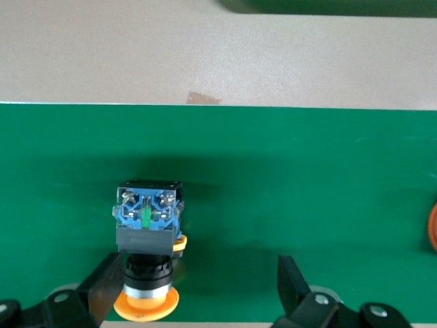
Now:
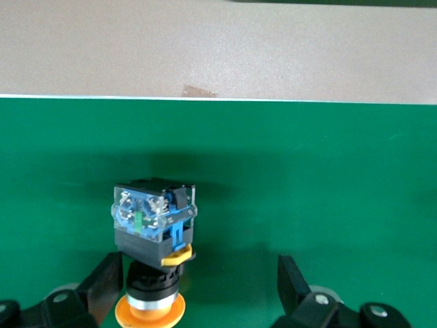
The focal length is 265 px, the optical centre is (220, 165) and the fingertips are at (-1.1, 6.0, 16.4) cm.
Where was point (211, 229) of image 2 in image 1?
[206, 228]
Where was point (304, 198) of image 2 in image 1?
[299, 199]
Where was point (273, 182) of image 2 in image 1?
[269, 183]
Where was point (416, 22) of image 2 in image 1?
[410, 32]
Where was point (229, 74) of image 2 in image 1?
[232, 81]
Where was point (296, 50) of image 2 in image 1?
[295, 58]
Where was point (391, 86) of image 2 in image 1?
[386, 92]
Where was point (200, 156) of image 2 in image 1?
[199, 160]
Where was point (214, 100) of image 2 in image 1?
[217, 105]
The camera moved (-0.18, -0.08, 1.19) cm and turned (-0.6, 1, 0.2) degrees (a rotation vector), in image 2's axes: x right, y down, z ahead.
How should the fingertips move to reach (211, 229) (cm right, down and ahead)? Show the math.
In image 1: (206, 228)
Lens distortion: small
Without the rotation = (206, 228) rotated by (0.6, -1, -0.2) degrees = (202, 225)
Disparity in x = 202 − 211 = -9 px, too small to triangulate
Depth by eye ≈ 16.1 cm
Right of the camera = (x − centre x) × depth ÷ focal length = (211 − 220) × 16.1 ÷ 265 = -0.5 cm
Down from the camera = (y − centre y) × depth ÷ focal length = (229 − 165) × 16.1 ÷ 265 = 3.9 cm
Offset = (right, down, depth) − fingertips = (-0.5, 3.9, 16.1) − (-1.1, 6.0, 16.4) = (0.6, -2.1, -0.3) cm
Between the fingers? no
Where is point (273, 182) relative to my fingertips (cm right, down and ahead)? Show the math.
In image 1: (269, 183)
Lens distortion: small
Without the rotation = (269, 183) rotated by (0.6, -1, -0.2) degrees = (264, 180)
Disparity in x = 264 − 273 = -9 px, too small to triangulate
Depth by eye ≈ 15.8 cm
Right of the camera = (x − centre x) × depth ÷ focal length = (273 − 220) × 15.8 ÷ 265 = 3.2 cm
Down from the camera = (y − centre y) × depth ÷ focal length = (182 − 165) × 15.8 ÷ 265 = 1.0 cm
Offset = (right, down, depth) − fingertips = (3.2, 1.0, 15.8) − (-1.1, 6.0, 16.4) = (4.3, -5.0, -0.6) cm
Between the fingers? no
